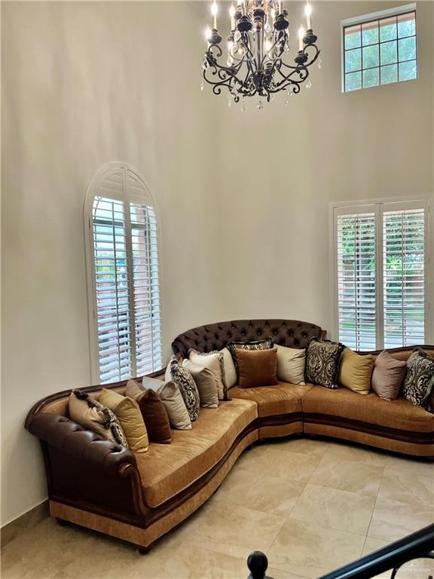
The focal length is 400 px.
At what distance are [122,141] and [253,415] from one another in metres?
2.67

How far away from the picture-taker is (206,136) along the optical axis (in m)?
4.75

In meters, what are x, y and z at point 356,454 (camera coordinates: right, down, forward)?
(1.20, 1.43, 3.44)

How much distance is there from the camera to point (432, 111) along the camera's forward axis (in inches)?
160

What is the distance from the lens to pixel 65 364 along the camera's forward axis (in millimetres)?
2867

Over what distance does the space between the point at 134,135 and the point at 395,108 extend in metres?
2.74

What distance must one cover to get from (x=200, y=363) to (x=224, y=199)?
7.21 feet

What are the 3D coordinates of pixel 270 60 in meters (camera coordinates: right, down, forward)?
(0.35, -1.51, 2.62)

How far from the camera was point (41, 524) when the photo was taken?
2.60 metres

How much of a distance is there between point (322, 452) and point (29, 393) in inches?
96.3

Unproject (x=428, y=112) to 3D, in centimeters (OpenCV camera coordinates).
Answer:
(216, -181, 408)

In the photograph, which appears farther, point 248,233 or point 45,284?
point 248,233

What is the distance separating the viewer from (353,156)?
4.41 metres

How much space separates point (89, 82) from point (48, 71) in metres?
0.41

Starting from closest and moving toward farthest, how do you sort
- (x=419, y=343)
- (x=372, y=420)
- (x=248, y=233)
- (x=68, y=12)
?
(x=68, y=12) < (x=372, y=420) < (x=419, y=343) < (x=248, y=233)

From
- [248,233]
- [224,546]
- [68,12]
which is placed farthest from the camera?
[248,233]

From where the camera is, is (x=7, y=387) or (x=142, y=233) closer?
(x=7, y=387)

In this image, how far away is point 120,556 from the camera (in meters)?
2.28

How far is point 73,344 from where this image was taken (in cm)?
293

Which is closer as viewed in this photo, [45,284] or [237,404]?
[45,284]

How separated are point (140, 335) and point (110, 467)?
5.11ft

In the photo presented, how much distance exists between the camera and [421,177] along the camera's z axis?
4125mm

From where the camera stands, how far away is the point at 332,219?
14.8ft
